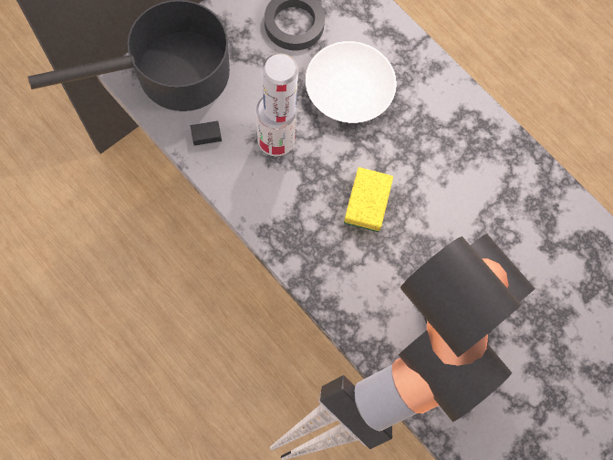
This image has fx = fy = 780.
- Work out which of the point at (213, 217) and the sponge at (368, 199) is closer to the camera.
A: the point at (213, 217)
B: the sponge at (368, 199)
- B
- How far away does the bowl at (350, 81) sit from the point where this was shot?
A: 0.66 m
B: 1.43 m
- B
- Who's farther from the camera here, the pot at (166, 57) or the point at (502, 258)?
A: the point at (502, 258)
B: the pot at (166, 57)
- B
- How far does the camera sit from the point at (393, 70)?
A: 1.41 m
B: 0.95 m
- A
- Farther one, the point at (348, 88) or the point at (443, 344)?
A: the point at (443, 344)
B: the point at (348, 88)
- B
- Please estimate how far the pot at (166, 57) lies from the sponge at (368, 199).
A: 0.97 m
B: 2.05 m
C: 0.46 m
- C
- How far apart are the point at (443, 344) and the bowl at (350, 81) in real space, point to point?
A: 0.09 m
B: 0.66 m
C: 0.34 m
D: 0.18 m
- B
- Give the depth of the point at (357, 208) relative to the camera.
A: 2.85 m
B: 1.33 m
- B
